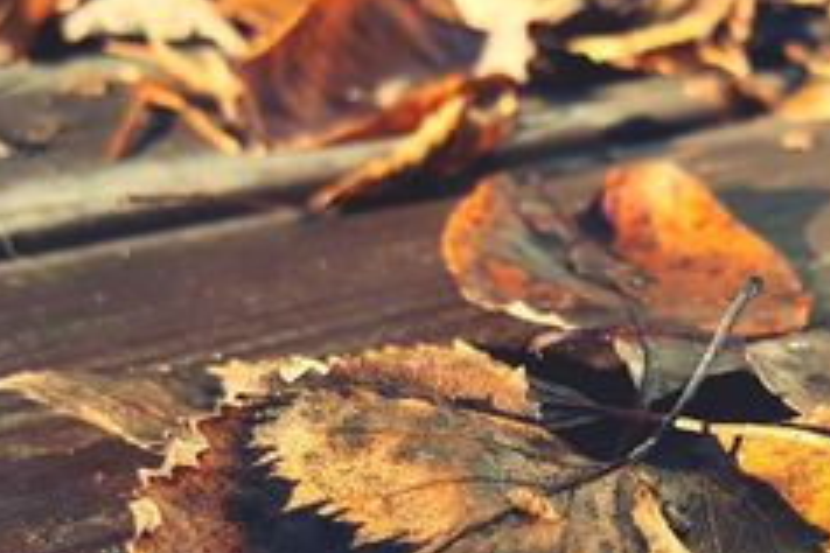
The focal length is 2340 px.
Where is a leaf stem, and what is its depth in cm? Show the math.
Position in the image: (698, 369)
Edges: (639, 460), (758, 278)
Size in the image = sqrt((758 - 639)^2 + (460 - 278)^2) = 217 px
Physical size ≈ 1.5 cm
Distance from the camera = focal length * physical size / size in the image = 2340 * 1.5 / 217 = 16.2 cm
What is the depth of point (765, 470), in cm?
16.6
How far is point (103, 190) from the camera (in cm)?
21.5
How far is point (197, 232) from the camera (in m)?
0.211
